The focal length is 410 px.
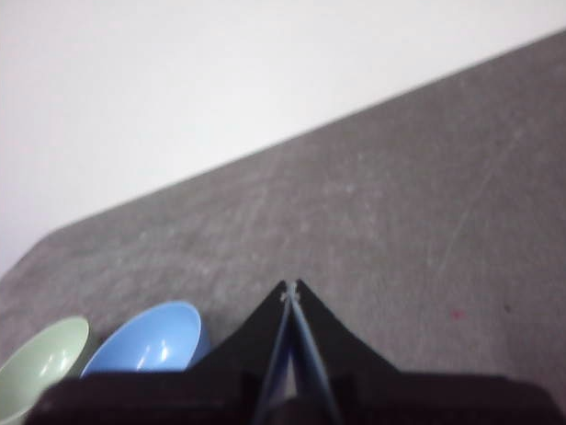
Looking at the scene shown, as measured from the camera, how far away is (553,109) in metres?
0.483

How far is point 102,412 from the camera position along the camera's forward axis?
0.053 meters

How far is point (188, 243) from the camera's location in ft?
2.125

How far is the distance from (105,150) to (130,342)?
21.33 inches

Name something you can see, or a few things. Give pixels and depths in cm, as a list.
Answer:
- blue bowl [147, 341]: 44.6 cm
- green bowl [40, 364]: 51.4 cm

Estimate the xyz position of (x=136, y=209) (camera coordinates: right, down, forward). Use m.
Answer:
(-0.313, -0.007, 0.894)

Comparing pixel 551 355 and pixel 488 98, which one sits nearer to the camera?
pixel 551 355

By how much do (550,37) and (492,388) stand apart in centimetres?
75.5

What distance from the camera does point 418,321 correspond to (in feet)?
1.122

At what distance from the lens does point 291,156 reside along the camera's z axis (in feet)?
2.405

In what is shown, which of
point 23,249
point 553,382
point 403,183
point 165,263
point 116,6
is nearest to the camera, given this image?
point 553,382

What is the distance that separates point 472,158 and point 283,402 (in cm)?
46.2

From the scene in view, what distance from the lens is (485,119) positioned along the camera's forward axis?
1.752 feet

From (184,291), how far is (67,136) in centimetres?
50.8

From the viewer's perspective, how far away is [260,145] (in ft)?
2.697

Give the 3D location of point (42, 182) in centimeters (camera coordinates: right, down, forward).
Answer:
(-52.9, -6.6, 92.9)

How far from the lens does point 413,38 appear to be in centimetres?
67.4

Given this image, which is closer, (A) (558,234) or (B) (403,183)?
(A) (558,234)
